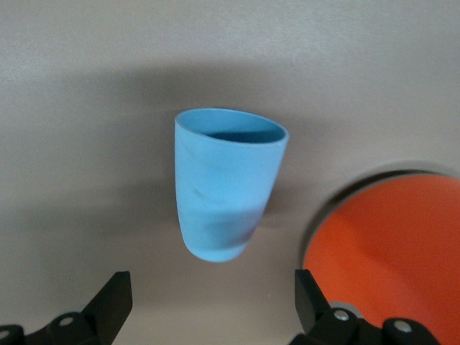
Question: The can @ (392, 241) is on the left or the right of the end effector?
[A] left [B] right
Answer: B

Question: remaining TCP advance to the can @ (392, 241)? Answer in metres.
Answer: 0.013 meters

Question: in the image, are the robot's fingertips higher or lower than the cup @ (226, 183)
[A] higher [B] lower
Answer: B

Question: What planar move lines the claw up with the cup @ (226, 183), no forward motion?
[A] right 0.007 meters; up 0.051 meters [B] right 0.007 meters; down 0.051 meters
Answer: A

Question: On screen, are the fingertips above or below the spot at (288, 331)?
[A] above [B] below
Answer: A

